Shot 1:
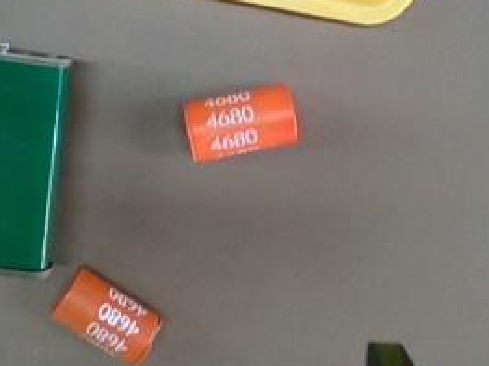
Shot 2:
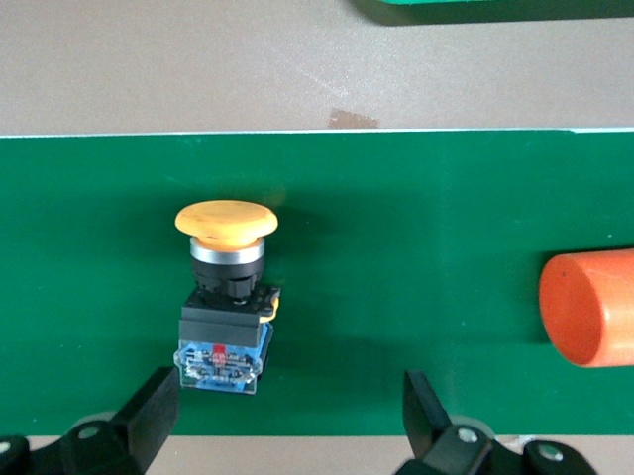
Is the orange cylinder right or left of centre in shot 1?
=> left
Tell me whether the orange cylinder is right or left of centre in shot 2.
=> right
